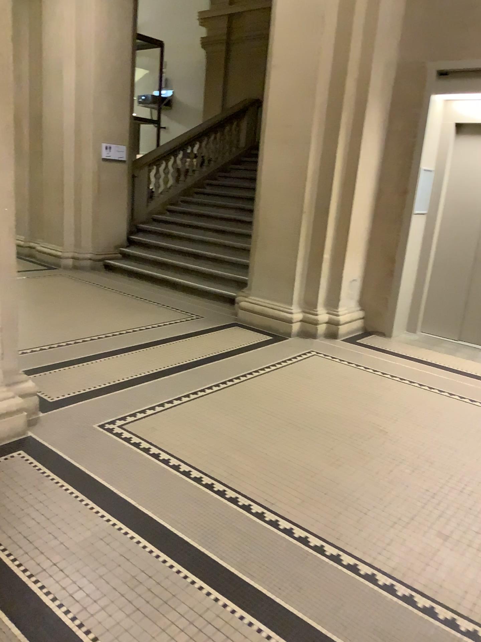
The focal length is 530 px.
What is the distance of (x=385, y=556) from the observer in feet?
7.36

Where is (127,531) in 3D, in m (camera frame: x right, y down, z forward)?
(-0.47, 0.92, 2.26)

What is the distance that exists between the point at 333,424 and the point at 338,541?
1.19 metres

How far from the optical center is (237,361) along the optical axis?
4477 mm

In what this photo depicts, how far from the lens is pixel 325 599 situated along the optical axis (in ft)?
6.52

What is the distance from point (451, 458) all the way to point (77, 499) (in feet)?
6.91

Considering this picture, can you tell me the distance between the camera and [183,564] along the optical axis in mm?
2104

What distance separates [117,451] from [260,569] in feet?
3.64

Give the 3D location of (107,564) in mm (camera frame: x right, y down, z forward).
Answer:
(-512, 971, 2070)

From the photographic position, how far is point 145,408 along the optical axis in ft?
11.4

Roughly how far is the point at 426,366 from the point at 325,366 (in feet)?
3.12

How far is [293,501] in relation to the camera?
8.46 feet

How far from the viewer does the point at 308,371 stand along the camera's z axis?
438cm

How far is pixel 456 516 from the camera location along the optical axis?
2.58 m

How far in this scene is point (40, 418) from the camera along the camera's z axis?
3141mm

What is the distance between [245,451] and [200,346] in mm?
1844

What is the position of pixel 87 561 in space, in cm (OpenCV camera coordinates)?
(-59, 96, 208)

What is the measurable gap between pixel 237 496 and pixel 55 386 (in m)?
1.68
